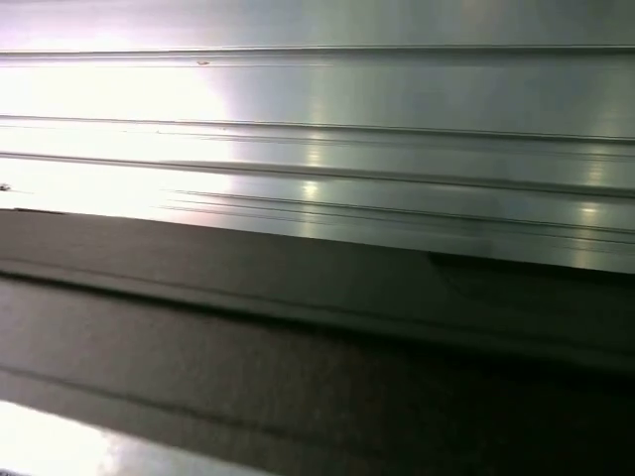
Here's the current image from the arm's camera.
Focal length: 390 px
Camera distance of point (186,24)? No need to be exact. Approximately 20 centimeters.
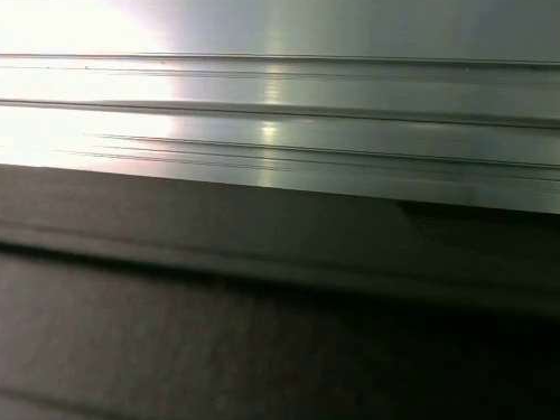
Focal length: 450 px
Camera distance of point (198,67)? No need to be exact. Approximately 20 centimeters.
